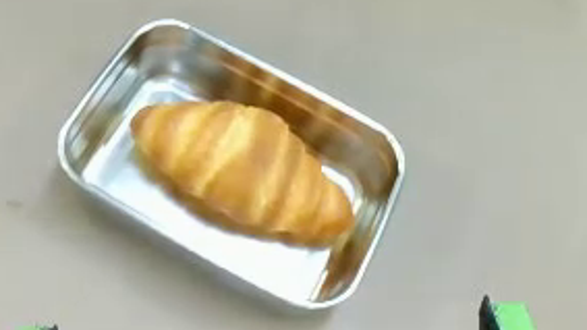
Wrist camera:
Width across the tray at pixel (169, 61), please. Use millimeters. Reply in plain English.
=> 121 mm, roughly.
